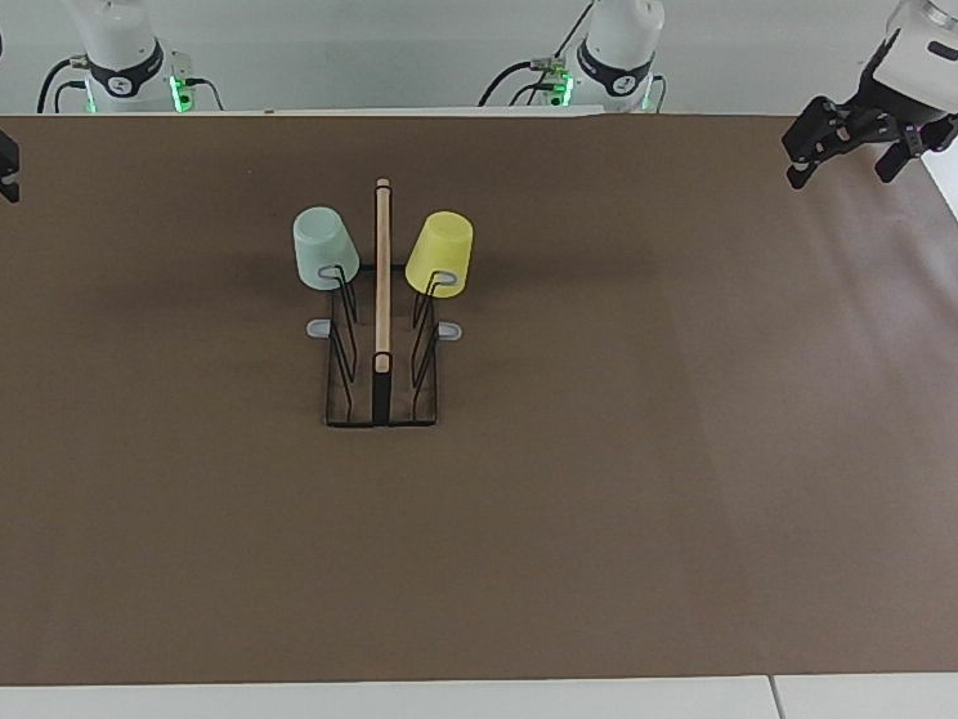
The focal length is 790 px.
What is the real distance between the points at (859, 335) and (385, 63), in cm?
125.5
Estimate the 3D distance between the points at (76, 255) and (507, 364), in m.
0.598
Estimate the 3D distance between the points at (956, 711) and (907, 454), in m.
0.275
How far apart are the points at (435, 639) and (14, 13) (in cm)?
163.0
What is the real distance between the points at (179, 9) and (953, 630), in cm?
173.3
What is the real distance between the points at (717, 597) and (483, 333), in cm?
39.2
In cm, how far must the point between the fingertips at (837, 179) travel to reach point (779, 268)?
34.3
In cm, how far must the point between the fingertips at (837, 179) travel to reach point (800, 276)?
35.0
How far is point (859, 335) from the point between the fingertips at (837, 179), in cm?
35.7
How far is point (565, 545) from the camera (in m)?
0.867
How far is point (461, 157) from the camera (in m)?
1.203
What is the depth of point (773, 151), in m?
1.218
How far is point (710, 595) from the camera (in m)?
0.837
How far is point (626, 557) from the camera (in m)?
0.859
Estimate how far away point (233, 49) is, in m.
1.902
